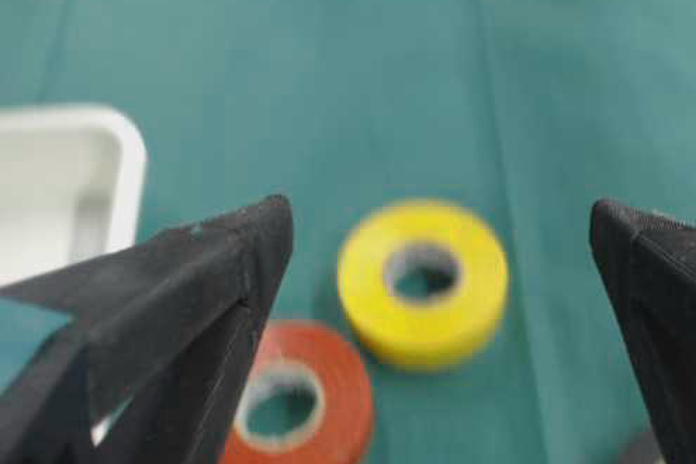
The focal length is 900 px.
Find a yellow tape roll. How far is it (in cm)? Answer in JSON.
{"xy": [439, 332], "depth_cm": 37.6}
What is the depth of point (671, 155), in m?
0.461
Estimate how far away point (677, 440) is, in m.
0.128
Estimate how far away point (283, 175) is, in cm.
45.1
